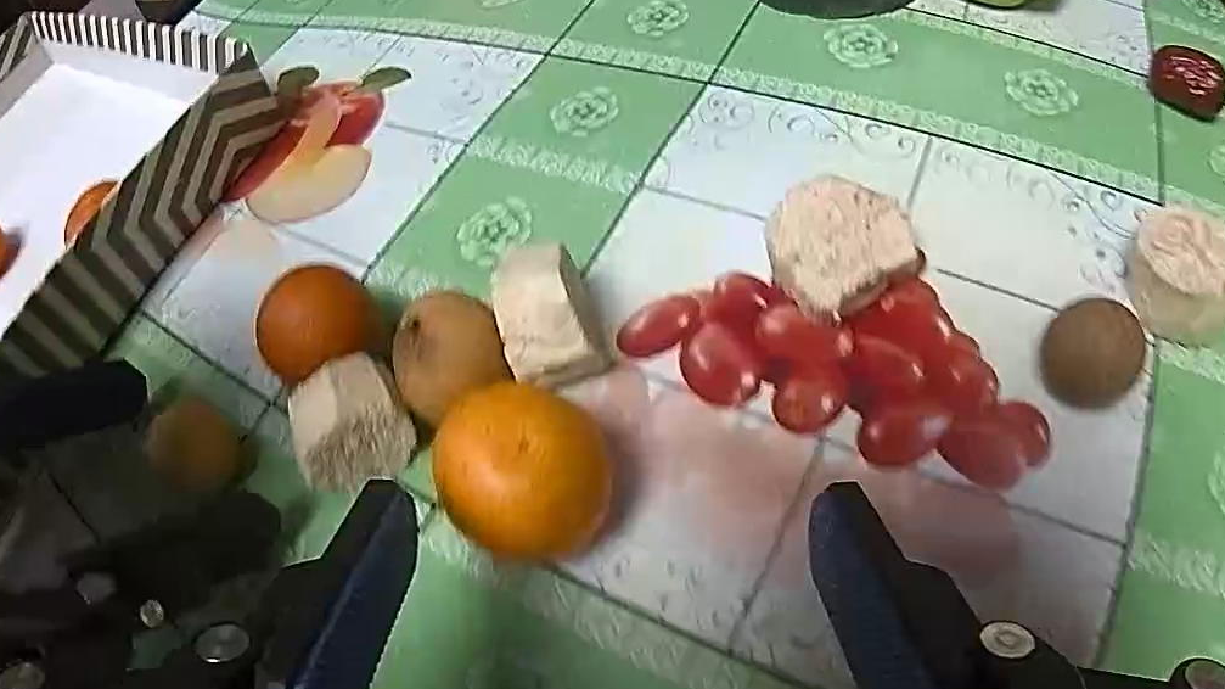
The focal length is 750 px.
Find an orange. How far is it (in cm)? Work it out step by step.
Pixel: (518, 458)
Endpoints: (436, 434), (607, 512)
Apparent span = √((607 − 436)² + (512 − 434)²) = 188 px
Physical span ≈ 3.3 cm
Depth = focal length × physical span / apparent span = 750 × 3.3 / 188 = 13.2 cm
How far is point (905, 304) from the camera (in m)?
0.157
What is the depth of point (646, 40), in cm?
23.4
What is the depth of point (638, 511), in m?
0.143
